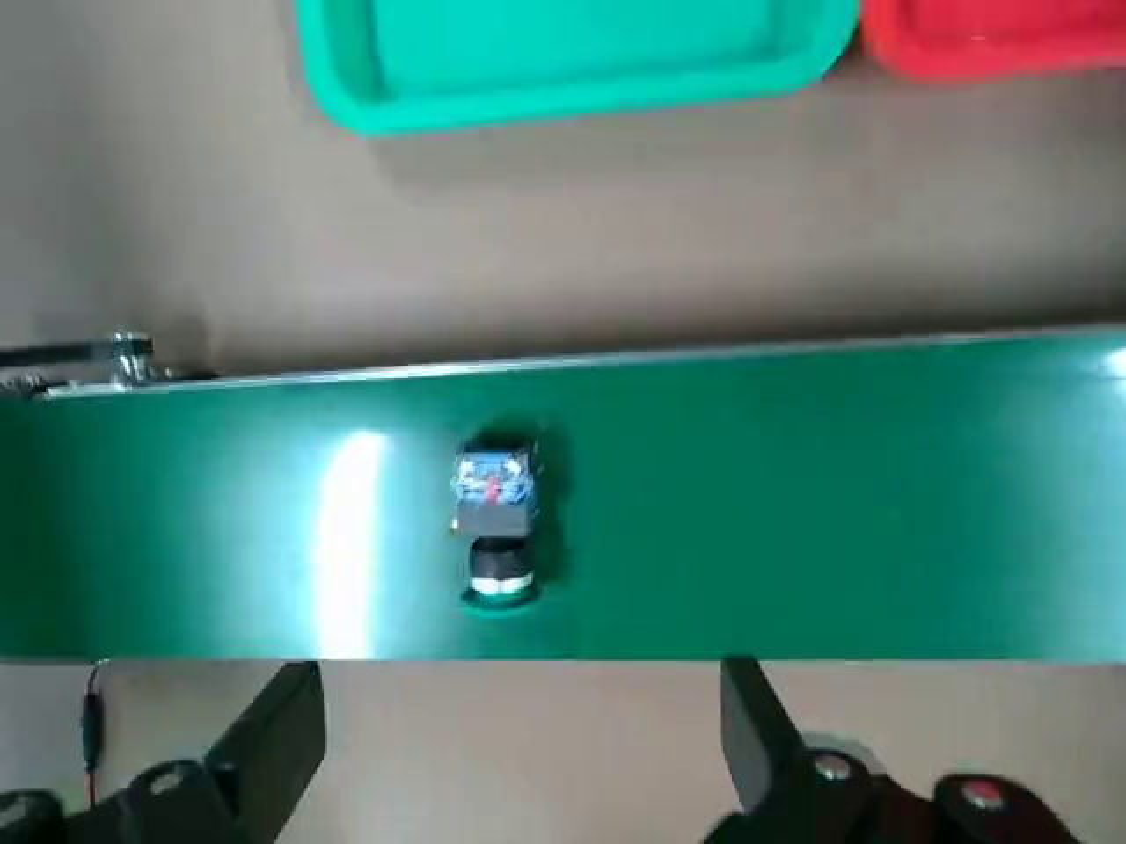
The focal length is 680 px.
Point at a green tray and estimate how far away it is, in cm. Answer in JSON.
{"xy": [393, 65], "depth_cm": 35.9}
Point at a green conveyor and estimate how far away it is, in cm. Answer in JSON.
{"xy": [912, 500], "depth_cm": 30.4}
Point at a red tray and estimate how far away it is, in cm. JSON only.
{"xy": [928, 39], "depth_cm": 32.1}
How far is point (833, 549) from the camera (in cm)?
31.3
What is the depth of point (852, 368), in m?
0.29
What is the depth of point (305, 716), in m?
0.13
